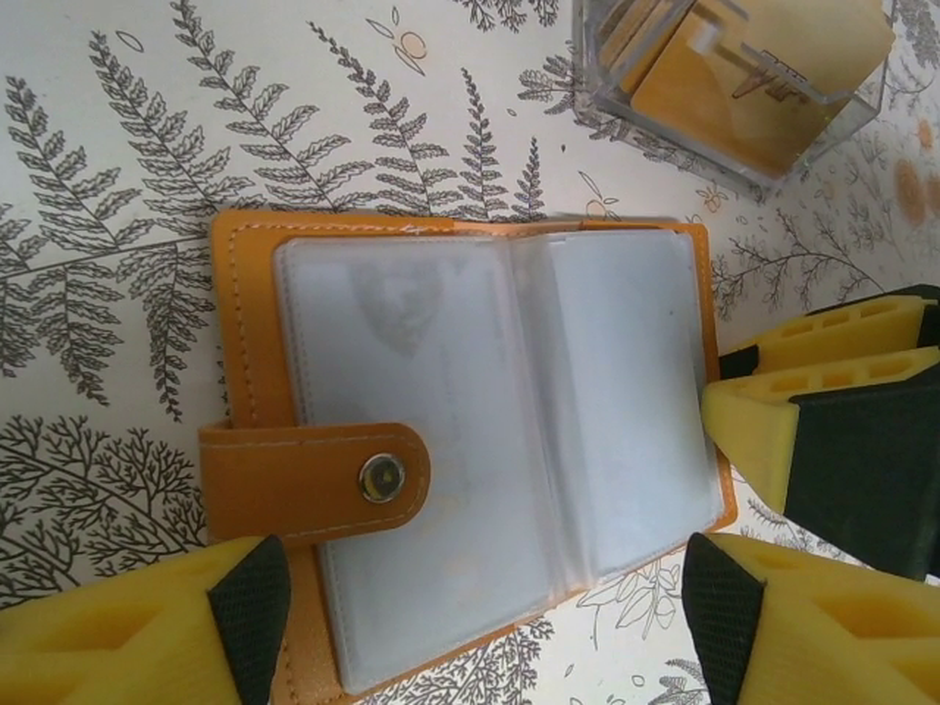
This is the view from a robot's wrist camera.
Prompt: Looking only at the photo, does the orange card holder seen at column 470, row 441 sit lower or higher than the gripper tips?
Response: higher

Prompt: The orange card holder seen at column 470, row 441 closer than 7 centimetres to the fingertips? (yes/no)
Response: yes

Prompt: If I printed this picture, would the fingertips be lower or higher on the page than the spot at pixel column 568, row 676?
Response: higher

